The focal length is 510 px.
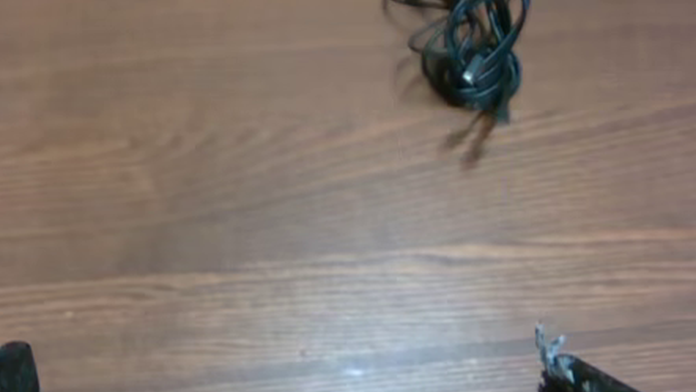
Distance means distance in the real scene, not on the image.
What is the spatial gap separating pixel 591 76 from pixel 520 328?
0.856ft

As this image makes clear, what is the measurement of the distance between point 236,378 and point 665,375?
0.924 feet

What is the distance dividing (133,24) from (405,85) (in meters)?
0.26

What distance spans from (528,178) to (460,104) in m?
0.09

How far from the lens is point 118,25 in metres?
0.47

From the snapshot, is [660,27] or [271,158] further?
[660,27]

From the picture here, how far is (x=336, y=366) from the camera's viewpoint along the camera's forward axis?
0.33m

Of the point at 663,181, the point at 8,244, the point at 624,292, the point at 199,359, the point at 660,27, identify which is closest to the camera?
the point at 199,359

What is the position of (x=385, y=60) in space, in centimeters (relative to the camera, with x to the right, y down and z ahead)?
(3.3, -12.4, 47.6)

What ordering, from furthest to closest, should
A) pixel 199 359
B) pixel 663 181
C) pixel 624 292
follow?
1. pixel 663 181
2. pixel 624 292
3. pixel 199 359

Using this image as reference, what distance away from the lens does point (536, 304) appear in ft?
1.22

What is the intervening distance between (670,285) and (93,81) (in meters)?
0.49

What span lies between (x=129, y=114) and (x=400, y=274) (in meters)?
0.26

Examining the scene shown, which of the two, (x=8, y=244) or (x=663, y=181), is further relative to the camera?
(x=663, y=181)

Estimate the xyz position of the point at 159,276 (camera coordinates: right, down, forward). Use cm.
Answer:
(-13.3, 5.7, 35.0)

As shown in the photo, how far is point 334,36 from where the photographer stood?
48.5 cm

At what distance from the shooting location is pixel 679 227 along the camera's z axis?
0.42 meters

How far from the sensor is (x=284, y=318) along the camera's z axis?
1.134 ft

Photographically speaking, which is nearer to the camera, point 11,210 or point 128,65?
point 11,210

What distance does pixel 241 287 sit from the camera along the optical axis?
0.35m

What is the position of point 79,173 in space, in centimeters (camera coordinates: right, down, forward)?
(-21.1, -1.7, 38.3)

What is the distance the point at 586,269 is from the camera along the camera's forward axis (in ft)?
1.28

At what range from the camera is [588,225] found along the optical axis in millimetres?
409
